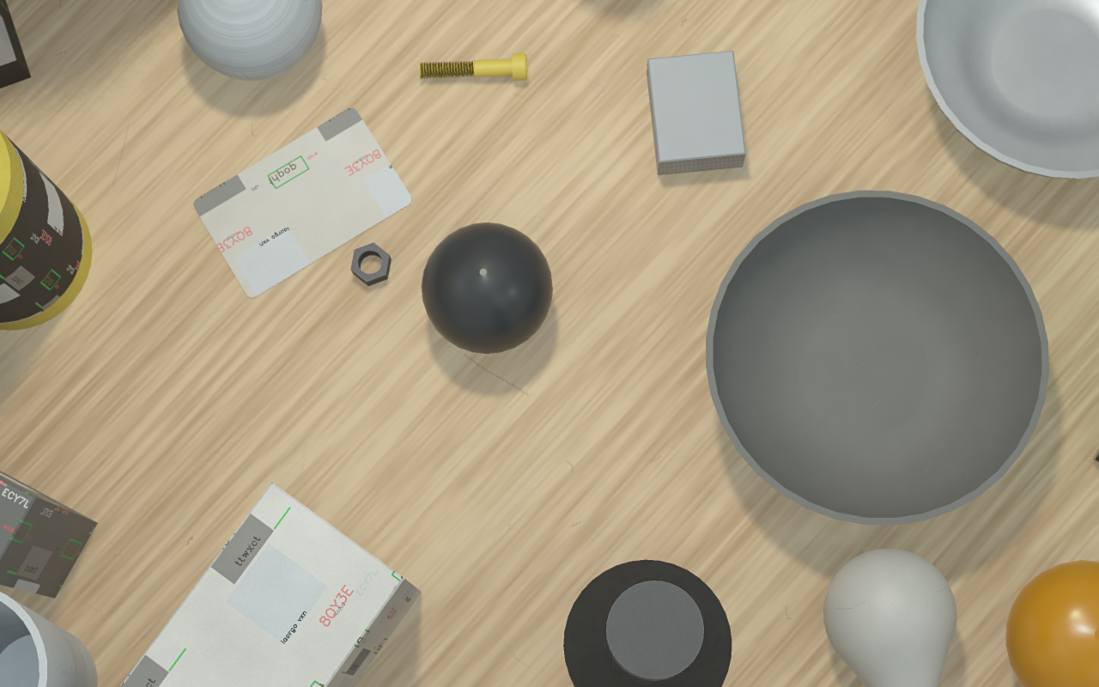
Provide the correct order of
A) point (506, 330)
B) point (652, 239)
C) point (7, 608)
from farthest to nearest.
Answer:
point (652, 239), point (506, 330), point (7, 608)

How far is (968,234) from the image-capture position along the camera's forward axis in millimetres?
788

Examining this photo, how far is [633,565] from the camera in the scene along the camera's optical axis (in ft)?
2.165

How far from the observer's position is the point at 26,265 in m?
0.768

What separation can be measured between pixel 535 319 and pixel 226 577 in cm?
16.8

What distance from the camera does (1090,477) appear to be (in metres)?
0.806

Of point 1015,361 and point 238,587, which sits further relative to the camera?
point 1015,361

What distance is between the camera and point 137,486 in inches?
32.14

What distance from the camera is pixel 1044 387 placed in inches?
30.26

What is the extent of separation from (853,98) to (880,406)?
5.64 inches

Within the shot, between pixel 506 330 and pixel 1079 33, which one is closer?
pixel 506 330

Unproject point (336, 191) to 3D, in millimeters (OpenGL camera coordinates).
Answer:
(-96, 69, -841)

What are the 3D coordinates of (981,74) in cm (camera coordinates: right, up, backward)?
(19.6, 12.2, -84.1)

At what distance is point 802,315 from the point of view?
0.819m

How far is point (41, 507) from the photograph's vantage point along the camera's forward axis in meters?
0.735

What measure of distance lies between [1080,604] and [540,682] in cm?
22.6

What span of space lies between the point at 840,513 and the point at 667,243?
0.151 m
